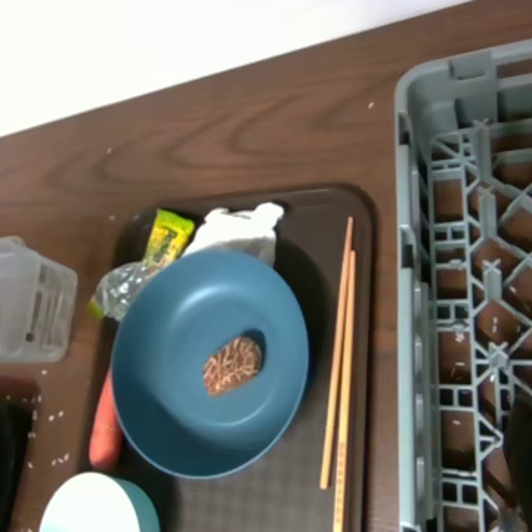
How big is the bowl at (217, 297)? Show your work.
Physical span ~ 20.1 cm
Opposite edges: (209, 251), (209, 478)
Span in pixels = 478 - 251 = 227 px
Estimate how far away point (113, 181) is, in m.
0.62
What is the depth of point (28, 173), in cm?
70.8
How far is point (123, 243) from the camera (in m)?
0.57
